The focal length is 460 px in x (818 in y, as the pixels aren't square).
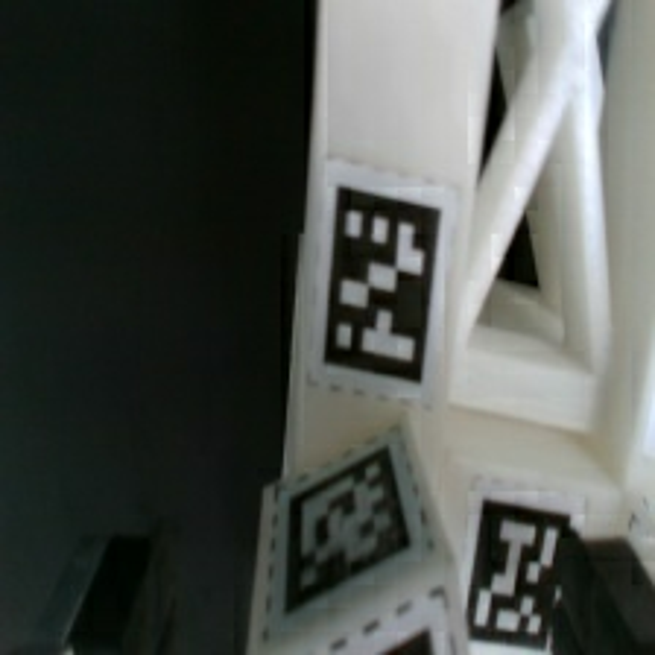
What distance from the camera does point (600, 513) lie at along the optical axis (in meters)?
0.100

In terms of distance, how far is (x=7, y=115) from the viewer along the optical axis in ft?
0.549

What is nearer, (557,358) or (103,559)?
(103,559)

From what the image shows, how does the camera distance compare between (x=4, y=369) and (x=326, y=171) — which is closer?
(x=326, y=171)

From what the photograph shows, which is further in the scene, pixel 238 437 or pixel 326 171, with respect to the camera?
pixel 238 437

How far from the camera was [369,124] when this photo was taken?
8.4cm

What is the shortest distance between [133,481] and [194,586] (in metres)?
0.038

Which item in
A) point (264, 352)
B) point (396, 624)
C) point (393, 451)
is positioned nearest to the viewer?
point (396, 624)

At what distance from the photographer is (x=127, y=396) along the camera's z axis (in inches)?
7.46

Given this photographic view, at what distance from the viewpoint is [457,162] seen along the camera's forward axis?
0.086m

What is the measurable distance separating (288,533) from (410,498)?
0.92 inches

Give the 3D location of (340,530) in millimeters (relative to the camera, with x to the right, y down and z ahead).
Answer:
(2, 21, 81)

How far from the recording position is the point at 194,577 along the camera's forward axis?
20.7 centimetres

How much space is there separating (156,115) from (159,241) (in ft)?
0.088

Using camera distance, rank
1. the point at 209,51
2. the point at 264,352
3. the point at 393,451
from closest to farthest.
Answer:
the point at 393,451
the point at 209,51
the point at 264,352

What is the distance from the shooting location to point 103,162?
173 mm

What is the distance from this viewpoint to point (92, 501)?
0.197m

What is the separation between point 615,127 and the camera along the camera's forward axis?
98 mm

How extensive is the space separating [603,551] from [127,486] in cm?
18.0

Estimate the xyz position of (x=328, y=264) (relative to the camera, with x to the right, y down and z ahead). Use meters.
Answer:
(-0.001, -0.006, 0.088)

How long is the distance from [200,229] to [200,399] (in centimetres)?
4.0

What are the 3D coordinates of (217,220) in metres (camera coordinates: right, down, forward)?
(-0.045, -0.022, 0.180)

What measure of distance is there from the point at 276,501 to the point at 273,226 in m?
0.100
